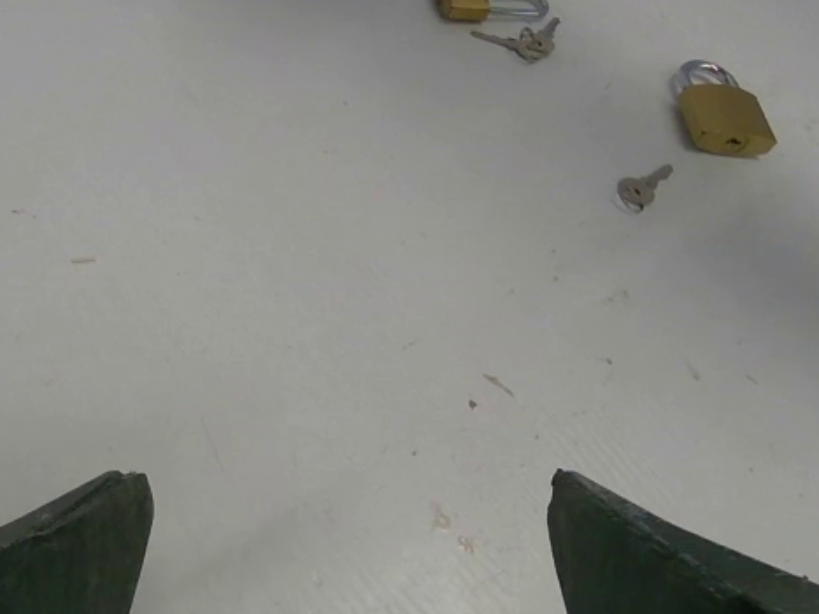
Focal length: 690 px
Operator: If the gripper moves 0.13 m in the direction it points, is it still short of the key near (637, 192), or not?
Robot: Yes.
Operator: What's the left-right separation from the fingertips to the key near (637, 192)?
Robot: Right 0.153 m.
Operator: what sideways move puts the gripper in line with the small brass padlock near (723, 116)?
Robot: Right 0.210 m.
Operator: How far in the gripper's pointing direction does the small brass padlock near (723, 116) lie beyond the fingertips?
Robot: 0.293 m.
